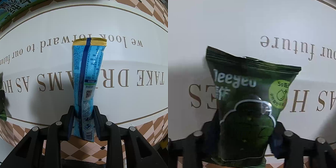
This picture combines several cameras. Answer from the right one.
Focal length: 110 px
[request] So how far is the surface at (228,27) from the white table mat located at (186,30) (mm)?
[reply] 44 mm.
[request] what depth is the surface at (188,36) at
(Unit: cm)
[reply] 9.3 cm.
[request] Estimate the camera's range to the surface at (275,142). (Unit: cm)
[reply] 7.8 cm.
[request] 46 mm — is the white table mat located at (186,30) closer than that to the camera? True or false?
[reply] False.
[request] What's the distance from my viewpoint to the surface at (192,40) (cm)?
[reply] 9.5 cm.
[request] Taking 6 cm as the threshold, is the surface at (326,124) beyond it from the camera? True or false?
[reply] True.
